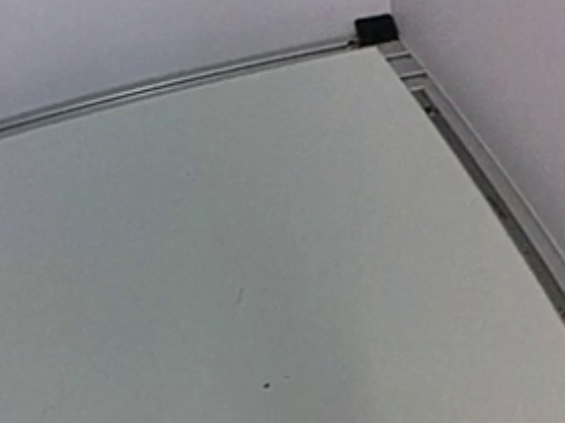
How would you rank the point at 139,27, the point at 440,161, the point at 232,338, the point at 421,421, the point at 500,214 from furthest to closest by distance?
the point at 139,27 > the point at 440,161 > the point at 500,214 > the point at 232,338 > the point at 421,421

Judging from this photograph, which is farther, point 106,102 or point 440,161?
point 106,102

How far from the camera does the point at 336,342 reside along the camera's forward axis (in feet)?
0.997

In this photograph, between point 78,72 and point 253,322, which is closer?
point 253,322

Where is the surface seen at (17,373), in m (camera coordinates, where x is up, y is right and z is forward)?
(-0.076, -0.125, 0.308)

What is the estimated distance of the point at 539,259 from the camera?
328mm

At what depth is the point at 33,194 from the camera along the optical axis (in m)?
0.404

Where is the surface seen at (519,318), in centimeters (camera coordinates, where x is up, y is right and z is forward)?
(-4.7, 10.7, 30.2)

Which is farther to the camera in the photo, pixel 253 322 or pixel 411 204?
pixel 411 204

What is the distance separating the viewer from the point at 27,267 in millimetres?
359

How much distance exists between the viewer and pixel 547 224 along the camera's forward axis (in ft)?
1.122

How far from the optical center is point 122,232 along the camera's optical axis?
14.59 inches

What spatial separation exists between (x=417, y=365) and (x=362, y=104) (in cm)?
19.3

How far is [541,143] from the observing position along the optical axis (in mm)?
359

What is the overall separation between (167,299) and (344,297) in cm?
8.4

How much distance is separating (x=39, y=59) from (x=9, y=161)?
0.107m

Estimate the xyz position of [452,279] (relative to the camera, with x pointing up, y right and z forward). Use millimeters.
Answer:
(-31, 80, 323)

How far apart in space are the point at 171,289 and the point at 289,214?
0.074 meters

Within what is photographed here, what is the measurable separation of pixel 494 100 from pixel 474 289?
13.6cm

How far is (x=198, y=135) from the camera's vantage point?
428 mm

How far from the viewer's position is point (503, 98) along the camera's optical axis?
393mm

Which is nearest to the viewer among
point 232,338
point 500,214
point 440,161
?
point 232,338

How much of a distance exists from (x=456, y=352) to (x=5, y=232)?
0.256 m
